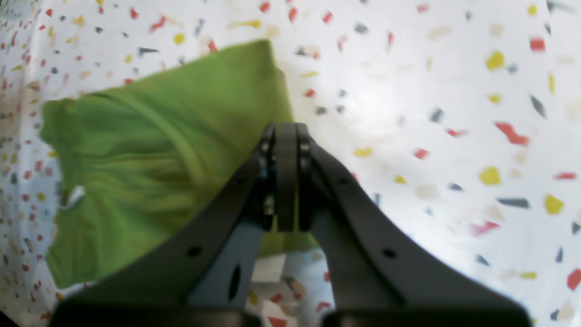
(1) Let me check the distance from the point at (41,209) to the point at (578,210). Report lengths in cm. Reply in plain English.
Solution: The distance from the point at (41,209) to the point at (578,210) is 44.4 cm.
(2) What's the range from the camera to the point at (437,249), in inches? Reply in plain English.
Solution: From where the picture was taken, the point at (437,249) is about 6.2 in away.
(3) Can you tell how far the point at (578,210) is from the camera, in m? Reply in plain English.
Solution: Measured from the camera, the point at (578,210) is 0.138 m away.
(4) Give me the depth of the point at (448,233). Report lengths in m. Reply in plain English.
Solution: The point at (448,233) is at a depth of 0.156 m.
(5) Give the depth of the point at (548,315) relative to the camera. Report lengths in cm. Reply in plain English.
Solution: The point at (548,315) has a depth from the camera of 14.1 cm.
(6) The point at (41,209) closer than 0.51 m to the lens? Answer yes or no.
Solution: Yes.
